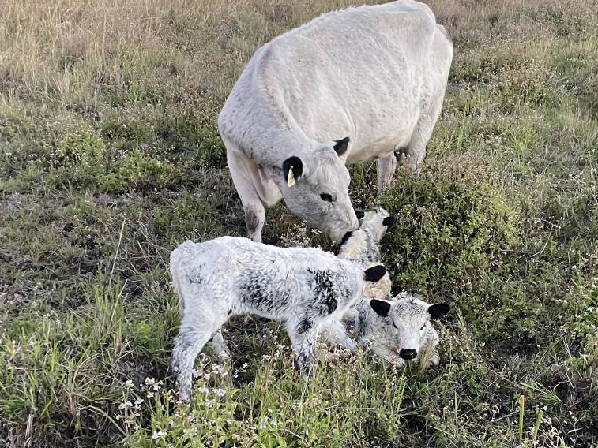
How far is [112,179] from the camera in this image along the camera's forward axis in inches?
260

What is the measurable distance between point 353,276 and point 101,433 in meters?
1.90

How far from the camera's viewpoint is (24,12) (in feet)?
35.3

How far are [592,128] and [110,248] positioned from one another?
6.22 meters

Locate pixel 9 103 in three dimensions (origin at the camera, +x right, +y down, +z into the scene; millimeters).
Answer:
(-3938, -1643, 8326)

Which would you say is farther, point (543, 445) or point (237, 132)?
point (237, 132)

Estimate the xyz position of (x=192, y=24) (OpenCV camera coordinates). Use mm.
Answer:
(-2075, -3917, 11738)

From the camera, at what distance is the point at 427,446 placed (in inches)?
149

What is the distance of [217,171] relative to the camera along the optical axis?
7.04m

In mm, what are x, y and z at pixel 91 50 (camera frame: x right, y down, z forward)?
(-3362, -2816, 9840)

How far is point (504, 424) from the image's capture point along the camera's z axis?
387 cm

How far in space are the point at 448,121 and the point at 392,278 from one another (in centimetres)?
362

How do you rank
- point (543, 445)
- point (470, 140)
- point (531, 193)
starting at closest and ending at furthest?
point (543, 445) → point (531, 193) → point (470, 140)

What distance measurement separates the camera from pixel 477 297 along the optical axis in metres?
4.90

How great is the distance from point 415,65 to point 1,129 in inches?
205

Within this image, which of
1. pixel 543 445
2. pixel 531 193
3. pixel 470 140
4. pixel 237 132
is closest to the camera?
pixel 543 445

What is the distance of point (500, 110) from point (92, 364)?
683cm

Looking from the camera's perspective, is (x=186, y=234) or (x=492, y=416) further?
(x=186, y=234)

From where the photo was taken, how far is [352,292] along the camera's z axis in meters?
4.19

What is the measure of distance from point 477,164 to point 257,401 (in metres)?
3.89

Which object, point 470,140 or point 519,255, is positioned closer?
point 519,255

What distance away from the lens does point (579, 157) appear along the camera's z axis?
7163 millimetres

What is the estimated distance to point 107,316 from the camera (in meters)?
4.38
